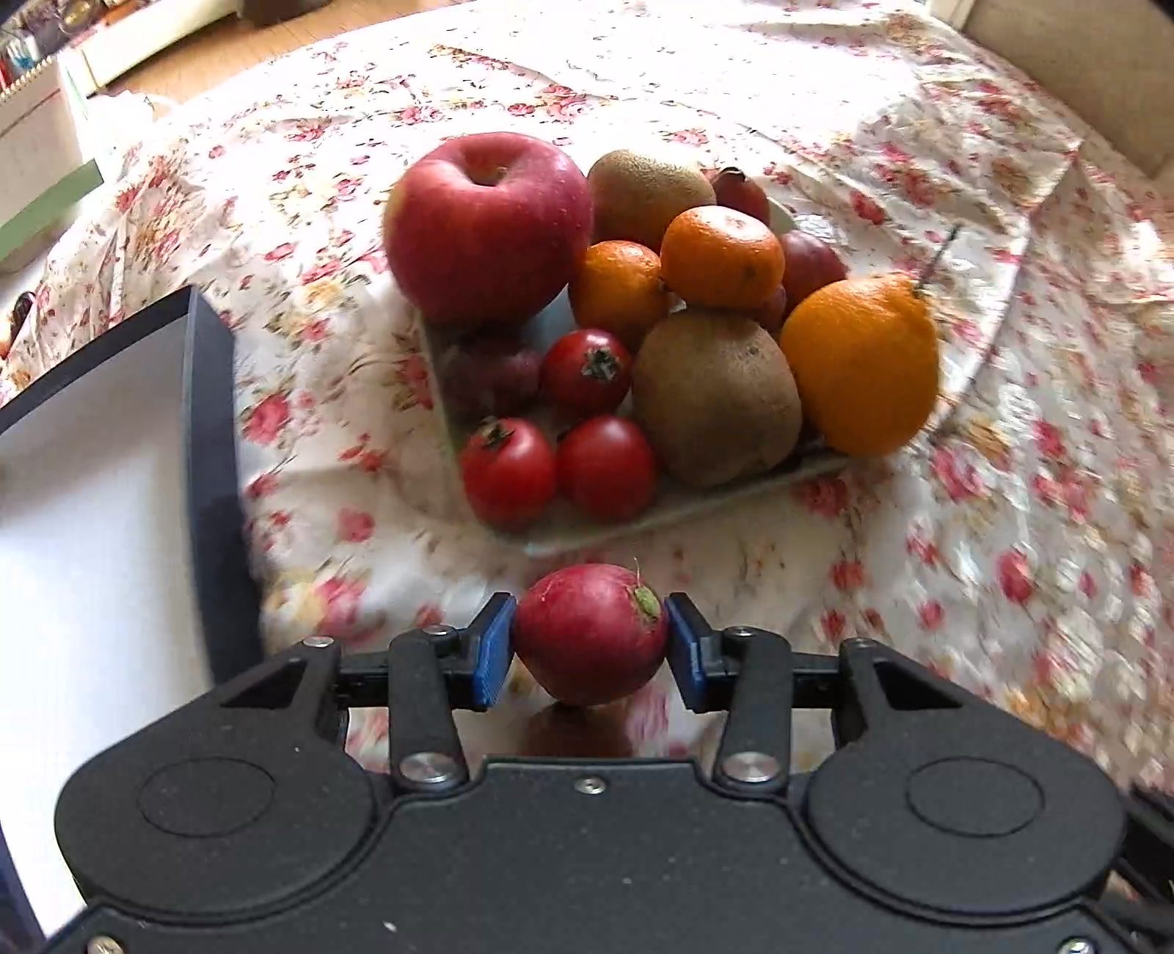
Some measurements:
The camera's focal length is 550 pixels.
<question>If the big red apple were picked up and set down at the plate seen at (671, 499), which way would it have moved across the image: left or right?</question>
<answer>right</answer>
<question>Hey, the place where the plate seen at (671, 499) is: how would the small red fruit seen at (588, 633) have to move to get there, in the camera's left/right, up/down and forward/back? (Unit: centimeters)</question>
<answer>right by 2.8 centimetres, then up by 2.7 centimetres, then forward by 7.2 centimetres</answer>
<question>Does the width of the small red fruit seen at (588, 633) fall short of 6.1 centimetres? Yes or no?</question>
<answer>yes</answer>
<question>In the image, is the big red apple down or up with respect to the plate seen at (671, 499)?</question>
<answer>up</answer>
